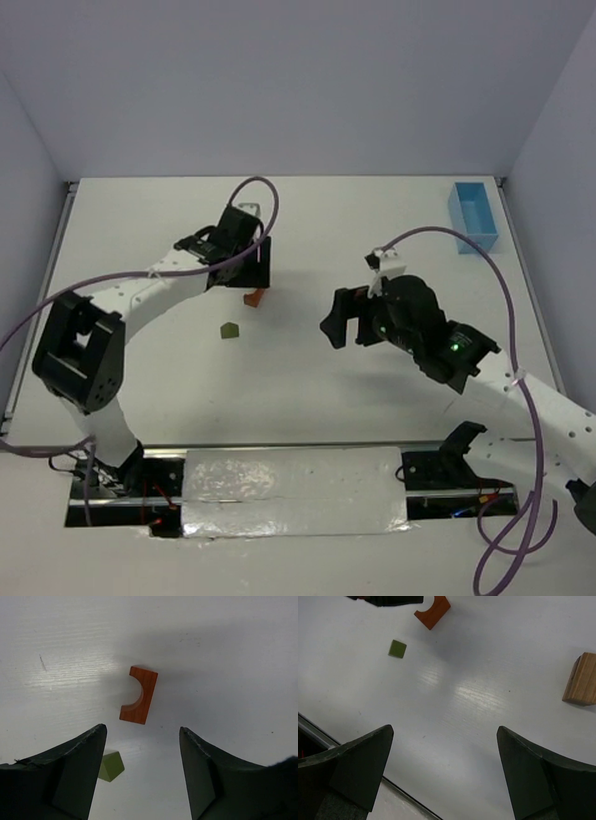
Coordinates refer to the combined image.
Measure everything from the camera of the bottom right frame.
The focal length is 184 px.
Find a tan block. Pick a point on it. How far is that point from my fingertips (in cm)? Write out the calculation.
Where the fingertips would meet: pixel (444, 730), depth ≈ 14.9 cm
Tan block: pixel (581, 678), depth ≈ 22.3 cm
Forward = object depth − fingertip depth = 22.3 − 14.9 = 7.4 cm
Right of the fingertips ≈ 16.6 cm
Down from the fingertips ≈ -5.3 cm
Distance = √(forward² + right² + down²) = √(7.4² + 16.6² + (-5.3)²) = 18.9 cm
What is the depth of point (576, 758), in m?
0.253
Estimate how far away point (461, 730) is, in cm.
31.3
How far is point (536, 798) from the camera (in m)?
0.080
